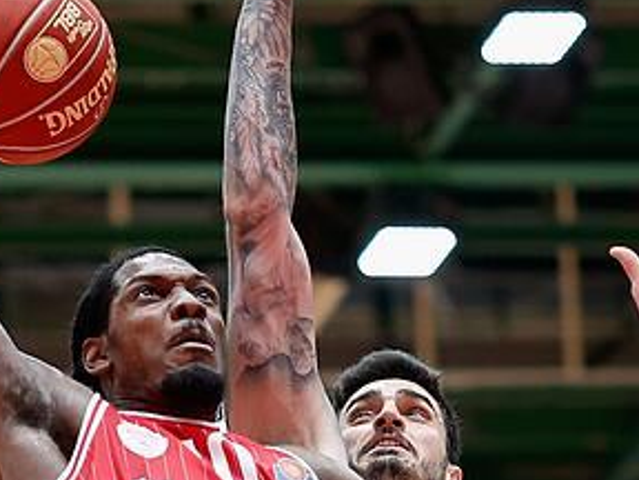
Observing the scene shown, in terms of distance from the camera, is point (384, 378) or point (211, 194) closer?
point (384, 378)

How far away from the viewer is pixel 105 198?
19.2m

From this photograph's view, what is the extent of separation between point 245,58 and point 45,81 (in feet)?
1.71

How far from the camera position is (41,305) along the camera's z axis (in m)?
19.6

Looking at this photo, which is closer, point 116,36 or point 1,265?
point 116,36

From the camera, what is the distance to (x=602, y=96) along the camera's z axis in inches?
661

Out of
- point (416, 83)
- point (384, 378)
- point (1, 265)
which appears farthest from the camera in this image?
point (1, 265)

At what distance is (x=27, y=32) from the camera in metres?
6.28

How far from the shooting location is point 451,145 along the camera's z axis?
54.0 ft

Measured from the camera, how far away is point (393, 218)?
52.4ft

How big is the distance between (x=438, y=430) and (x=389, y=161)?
369 inches

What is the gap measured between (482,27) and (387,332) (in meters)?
4.45

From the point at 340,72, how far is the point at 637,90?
73.5 inches

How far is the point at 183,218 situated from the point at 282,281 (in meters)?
13.5

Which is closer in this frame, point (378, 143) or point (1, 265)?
point (378, 143)

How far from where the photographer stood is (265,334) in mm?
6416

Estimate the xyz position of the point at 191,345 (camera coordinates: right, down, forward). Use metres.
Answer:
(-0.24, 0.20, 5.95)

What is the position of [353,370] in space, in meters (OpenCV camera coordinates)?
(0.08, 0.29, 7.12)

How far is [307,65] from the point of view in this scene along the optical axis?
15.9 m

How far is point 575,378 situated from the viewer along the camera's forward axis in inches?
747

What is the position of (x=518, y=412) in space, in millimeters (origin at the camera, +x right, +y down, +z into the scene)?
(1282, 1110, 20559)

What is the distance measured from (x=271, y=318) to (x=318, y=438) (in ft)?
0.95

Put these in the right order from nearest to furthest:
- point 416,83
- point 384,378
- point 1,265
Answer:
point 384,378 → point 416,83 → point 1,265
